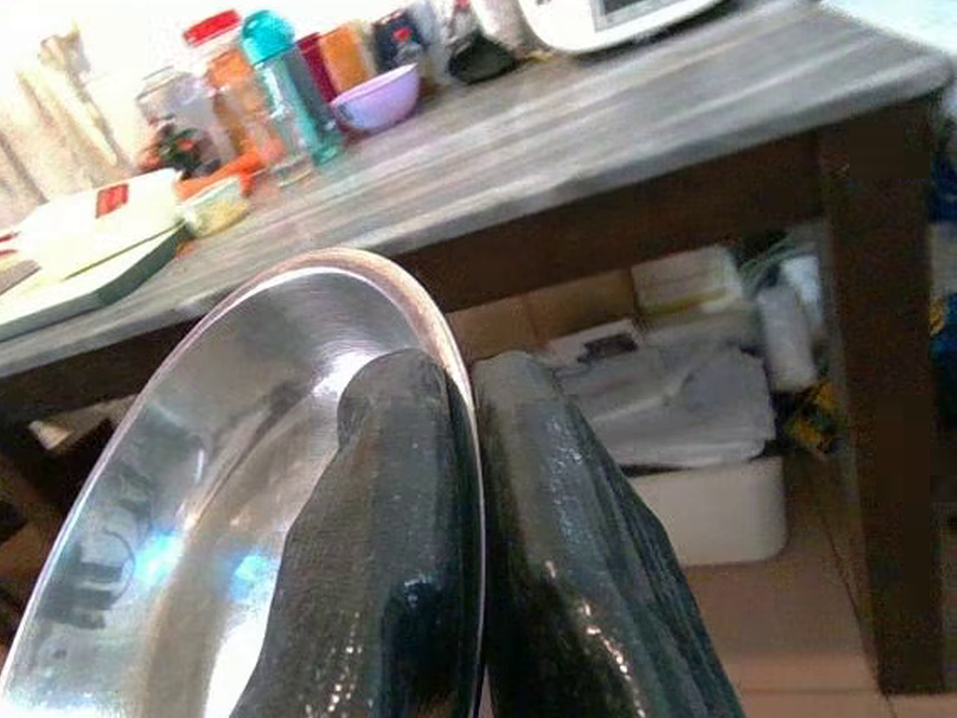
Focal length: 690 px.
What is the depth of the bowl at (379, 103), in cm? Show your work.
Real size ~ 12.0 cm
Edges: (343, 121), (418, 84)
Apparent size = sqrt((418 - 343)**2 + (121 - 84)**2) = 84 px
Distance = focal length * real size / apparent size = 690 * 12.0 / 84 = 98.6 cm
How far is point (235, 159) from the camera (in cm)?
117.4
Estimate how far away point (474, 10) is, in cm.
99.7
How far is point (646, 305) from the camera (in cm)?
107.1
